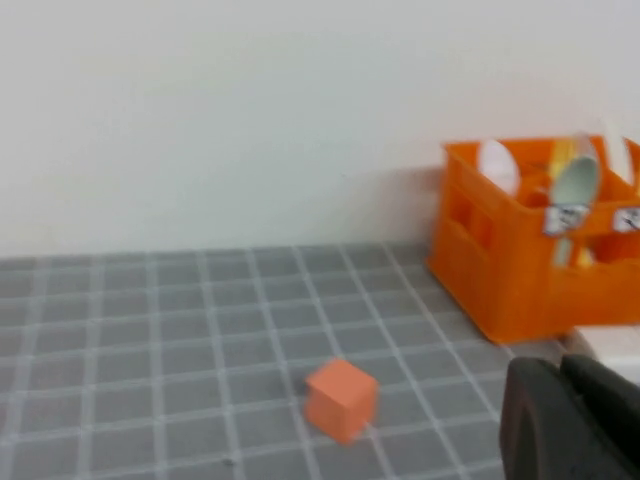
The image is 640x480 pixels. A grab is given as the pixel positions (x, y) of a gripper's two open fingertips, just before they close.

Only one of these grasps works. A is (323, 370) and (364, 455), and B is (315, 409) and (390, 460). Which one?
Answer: A

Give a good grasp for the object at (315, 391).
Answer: [[296, 396], [367, 436]]

